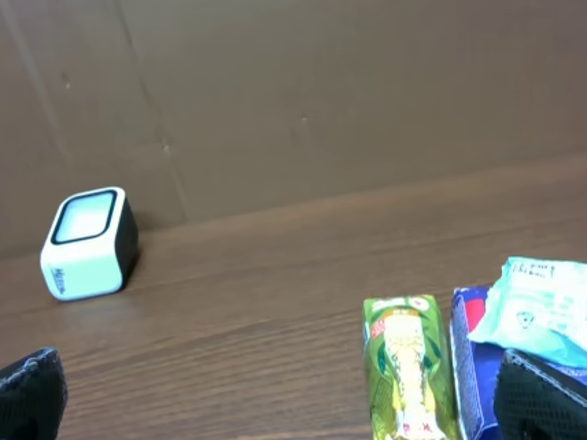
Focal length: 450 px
Find the depth of the brown cardboard wall at <281, 77>. -> 22.6 inches.
Where along the depth axis is the green packet at <412, 376>, counting from the camera? -> 10.6 inches.
Is it more than 10 inches from the camera to the spot at pixel <480, 107>? True or false? -> True.
